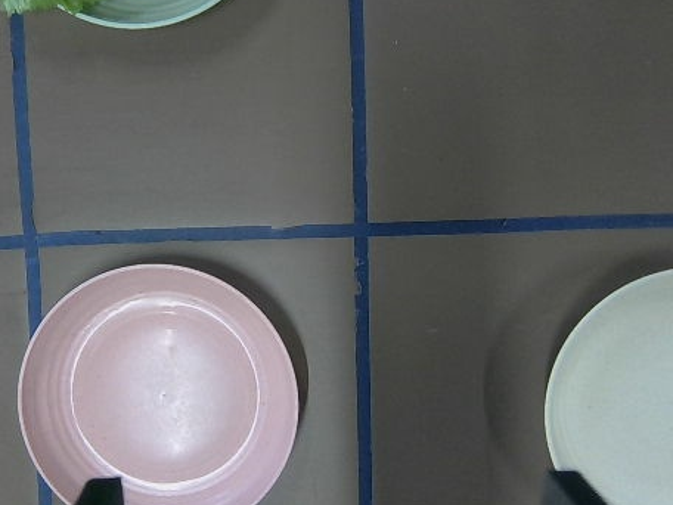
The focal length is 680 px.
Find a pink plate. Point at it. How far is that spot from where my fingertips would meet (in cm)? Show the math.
Where the fingertips would meet: pixel (328, 489), depth: about 16.0 cm
Pink plate: pixel (158, 387), depth: about 51.5 cm
Forward = object depth - fingertip depth = 51.5 - 16.0 = 35.5 cm
Right of the fingertips: about -10.0 cm
Down from the fingertips: about 5.1 cm
Total distance = sqrt(forward^2 + right^2 + down^2) = sqrt(35.5^2 + (-10.0)^2 + 5.1^2) = 37.2 cm
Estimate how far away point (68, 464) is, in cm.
52.1
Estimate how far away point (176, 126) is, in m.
0.499
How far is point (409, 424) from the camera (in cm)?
50.7
